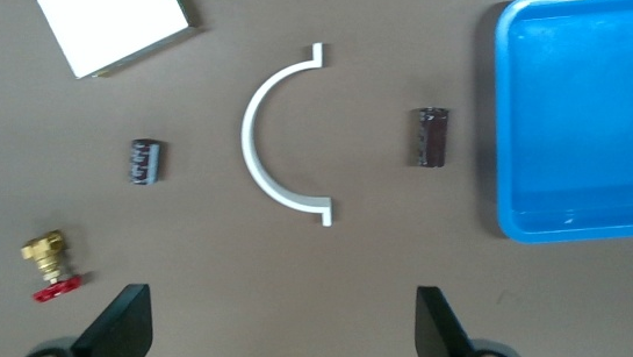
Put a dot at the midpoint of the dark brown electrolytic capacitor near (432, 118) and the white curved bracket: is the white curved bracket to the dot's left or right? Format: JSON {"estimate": "left"}
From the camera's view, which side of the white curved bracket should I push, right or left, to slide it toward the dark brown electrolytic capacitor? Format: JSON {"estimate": "left"}
